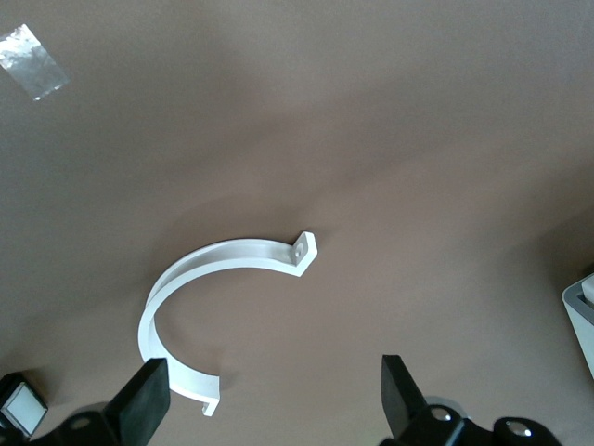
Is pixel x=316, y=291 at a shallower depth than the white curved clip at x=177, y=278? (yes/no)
No.

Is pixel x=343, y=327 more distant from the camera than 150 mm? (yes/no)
Yes.

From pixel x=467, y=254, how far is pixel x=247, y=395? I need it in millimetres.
249 mm.

